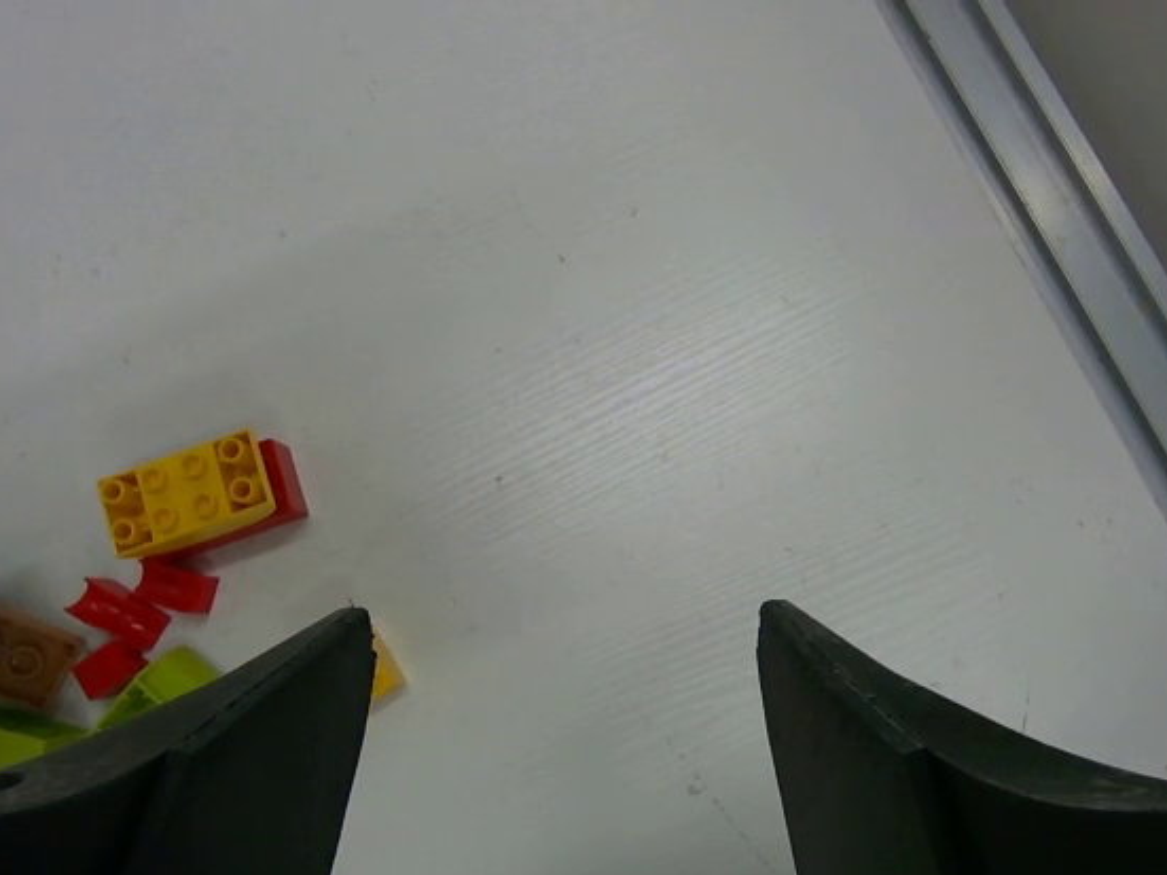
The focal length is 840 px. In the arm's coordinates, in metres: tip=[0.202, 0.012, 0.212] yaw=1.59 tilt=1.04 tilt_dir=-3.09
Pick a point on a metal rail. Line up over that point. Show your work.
Metal rail: at (1076, 234)
Where the gripper would land: (611, 643)
Error right in the picture ≈ 0.206 m
Error up in the picture ≈ 0.173 m
Picture right, in the arm's axes = (cos(yaw), sin(yaw)) = (cos(1.59), sin(1.59)) = (-0.019, 1.000)
Picture up, in the arm's axes = (-sin(yaw), cos(yaw)) = (-1.000, -0.019)
Move = error right × picture right + error up × picture up = 0.206 × (-0.019, 1.000) + 0.173 × (-1.000, -0.019) = (-0.177, 0.203) m
New position = tip + move = (0.202, 0.012) + (-0.177, 0.203) = (0.025, 0.215) m
Length of the move = √((-0.177)² + 0.203²) = 0.269 m
Lined up to begin with (within 0.02 m)? 0.269 ≥ 0.02, so no
